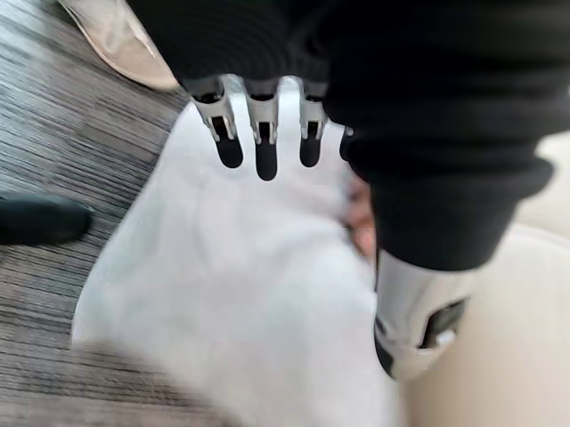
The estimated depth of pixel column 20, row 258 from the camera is 33.1 cm.
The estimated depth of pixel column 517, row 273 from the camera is 19.1 cm.
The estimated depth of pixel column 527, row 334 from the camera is 17.7 cm.
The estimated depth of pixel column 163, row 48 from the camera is 6.9 cm.
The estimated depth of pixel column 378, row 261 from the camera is 7.1 cm.
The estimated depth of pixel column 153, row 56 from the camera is 44.0 cm.
